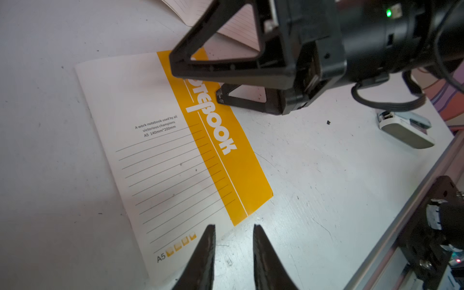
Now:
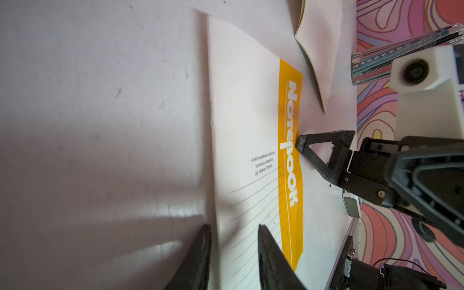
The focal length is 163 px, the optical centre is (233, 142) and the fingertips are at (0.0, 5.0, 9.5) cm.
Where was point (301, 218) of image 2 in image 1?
[253, 162]
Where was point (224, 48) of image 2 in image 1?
[92, 74]
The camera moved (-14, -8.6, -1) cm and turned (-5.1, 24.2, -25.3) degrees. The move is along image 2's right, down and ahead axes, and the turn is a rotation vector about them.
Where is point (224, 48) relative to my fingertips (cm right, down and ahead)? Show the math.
Match in image 1: (92, 74)
Lens distortion: small
With the camera's turn undone = (92, 74) rotated by (5.1, -24.2, 25.3) degrees = (-34, -121)
Parallax in x = -34 - 224 = -258 px
Pixels from centre = -34 - 233 = -267 px
Depth = (focal length × move right - pixels from centre × move ahead) / parallax = (163 × (-14) - (-267) × (-1)) / (-258) = (-2282 - 267) / (-258) = -2549 / (-258) = 9.9 cm
Right of the camera ≈ -0.5 cm
Down from the camera ≈ -5.4 cm
From the fingertips = (right, down, depth) - fingertips = (-0.5, -5.4, 9.9) - (0.0, 5.0, 9.5) = (-0.5, -10.4, 0.4) cm
Between the fingers? no
